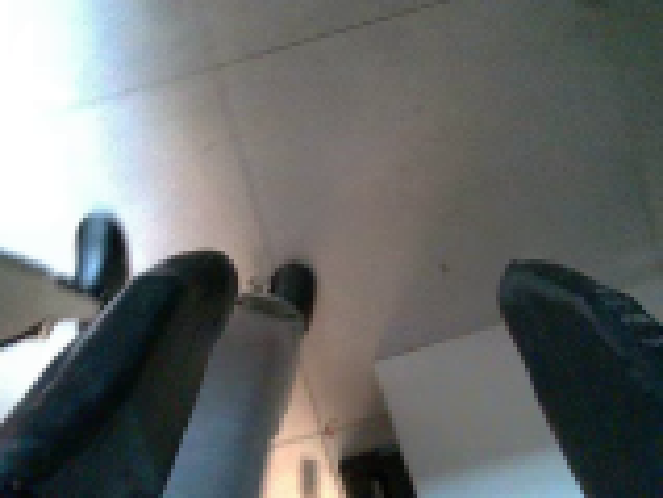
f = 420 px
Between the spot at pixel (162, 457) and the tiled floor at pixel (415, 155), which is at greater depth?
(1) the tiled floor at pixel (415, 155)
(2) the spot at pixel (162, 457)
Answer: 1
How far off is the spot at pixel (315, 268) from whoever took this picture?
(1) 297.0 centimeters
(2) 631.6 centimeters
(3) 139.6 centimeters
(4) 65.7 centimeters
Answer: 4
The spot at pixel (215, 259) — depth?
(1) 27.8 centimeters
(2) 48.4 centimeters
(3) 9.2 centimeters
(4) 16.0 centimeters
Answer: 3
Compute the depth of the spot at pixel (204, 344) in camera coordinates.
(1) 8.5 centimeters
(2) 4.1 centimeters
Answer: 1
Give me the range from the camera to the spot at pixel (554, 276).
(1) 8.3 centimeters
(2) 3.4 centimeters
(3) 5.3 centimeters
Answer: 1
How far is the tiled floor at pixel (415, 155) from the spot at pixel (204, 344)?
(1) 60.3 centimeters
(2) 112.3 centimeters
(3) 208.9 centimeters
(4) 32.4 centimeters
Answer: 1
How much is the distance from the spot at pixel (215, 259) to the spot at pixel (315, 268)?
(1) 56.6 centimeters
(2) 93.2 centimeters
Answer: 1
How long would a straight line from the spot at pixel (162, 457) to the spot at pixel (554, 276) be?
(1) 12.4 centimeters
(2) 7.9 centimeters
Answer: 2
